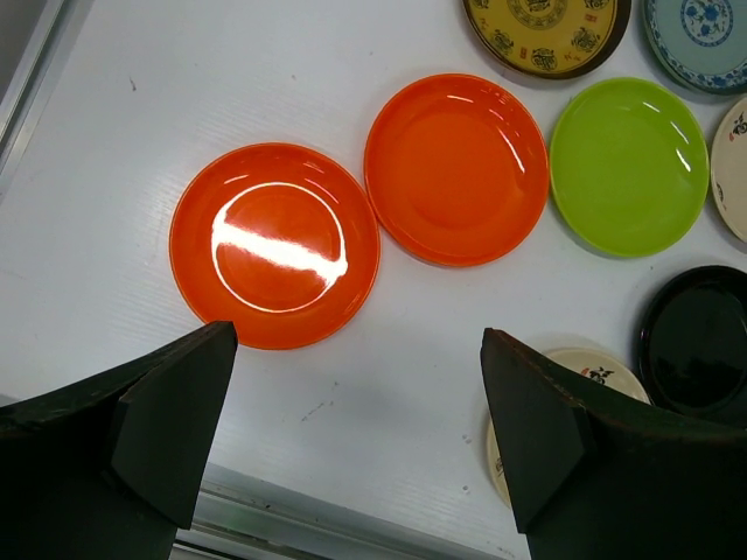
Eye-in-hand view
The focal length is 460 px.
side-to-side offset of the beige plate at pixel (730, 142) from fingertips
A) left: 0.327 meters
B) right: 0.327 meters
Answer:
B
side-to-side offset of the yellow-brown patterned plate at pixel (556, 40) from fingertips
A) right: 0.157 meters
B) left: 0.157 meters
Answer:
A
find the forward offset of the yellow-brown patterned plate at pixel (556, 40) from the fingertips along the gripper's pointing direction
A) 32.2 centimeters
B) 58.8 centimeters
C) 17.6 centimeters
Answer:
A
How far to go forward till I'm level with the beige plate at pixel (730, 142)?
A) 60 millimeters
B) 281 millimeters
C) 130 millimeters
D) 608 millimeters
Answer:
B
